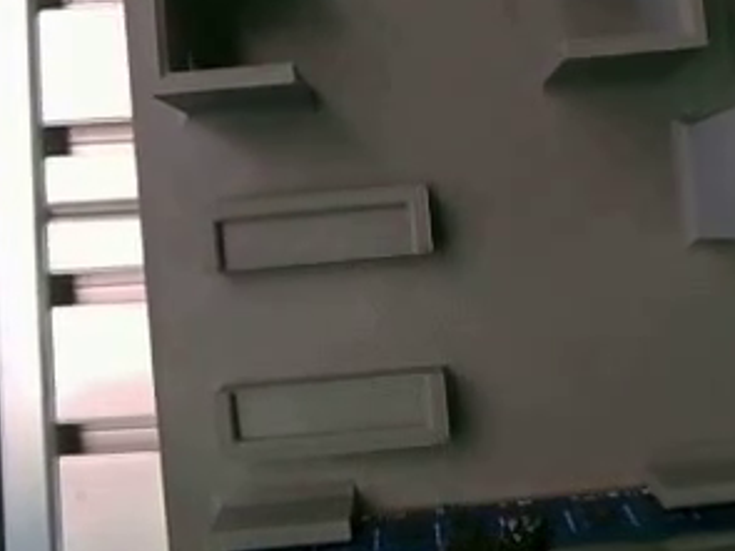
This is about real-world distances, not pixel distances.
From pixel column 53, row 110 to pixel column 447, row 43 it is 108 mm.
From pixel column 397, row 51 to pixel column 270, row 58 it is 33 mm.
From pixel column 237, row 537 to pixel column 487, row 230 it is 97 mm.
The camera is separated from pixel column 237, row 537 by 241 mm.
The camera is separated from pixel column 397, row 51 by 256 mm.
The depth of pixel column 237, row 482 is 263 mm.
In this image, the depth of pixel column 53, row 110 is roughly 269 mm.
